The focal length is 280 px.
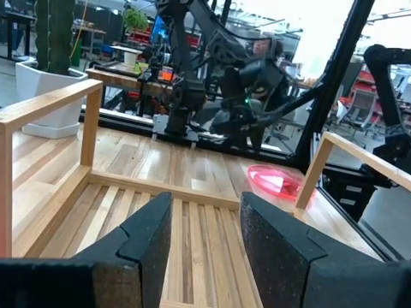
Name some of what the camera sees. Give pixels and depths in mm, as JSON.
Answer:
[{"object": "shelf", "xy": [191, 223], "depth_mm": 424}]

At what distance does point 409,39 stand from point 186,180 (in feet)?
14.929

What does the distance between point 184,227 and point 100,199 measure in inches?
5.47

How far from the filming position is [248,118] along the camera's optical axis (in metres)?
0.654

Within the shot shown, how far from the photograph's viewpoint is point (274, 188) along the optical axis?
0.634m

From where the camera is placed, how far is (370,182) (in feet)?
2.839

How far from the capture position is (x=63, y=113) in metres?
0.588

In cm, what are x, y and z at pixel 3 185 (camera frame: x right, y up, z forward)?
(-15.3, -2.4, 19.7)

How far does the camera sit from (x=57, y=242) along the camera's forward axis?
31.3 cm

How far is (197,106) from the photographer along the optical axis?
747mm

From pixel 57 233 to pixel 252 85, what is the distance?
0.474 meters

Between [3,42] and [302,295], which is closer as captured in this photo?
[302,295]

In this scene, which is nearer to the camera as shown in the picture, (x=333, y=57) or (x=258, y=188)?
(x=258, y=188)

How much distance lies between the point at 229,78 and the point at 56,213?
45.1 cm

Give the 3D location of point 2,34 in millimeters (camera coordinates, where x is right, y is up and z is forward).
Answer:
(-3854, 2269, 4942)

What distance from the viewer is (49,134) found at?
1.922 ft

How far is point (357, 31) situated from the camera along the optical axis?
698 millimetres

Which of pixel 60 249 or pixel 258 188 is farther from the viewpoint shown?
pixel 258 188
